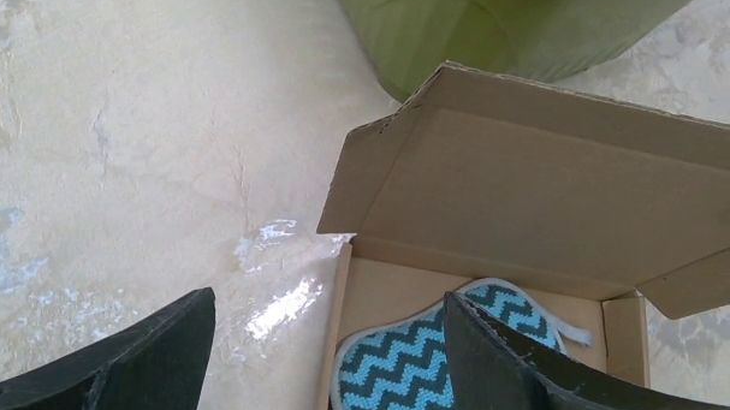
Sweeping sideways from the photo's centre, which direction gets you to the plain brown cardboard paper box located at (587, 201) before you hit the edge, left or right?
right
A puck slides from the olive-green plastic bin located at (487, 0) horizontally toward the right border of the image. Will it go over the image's central vertical line?
no
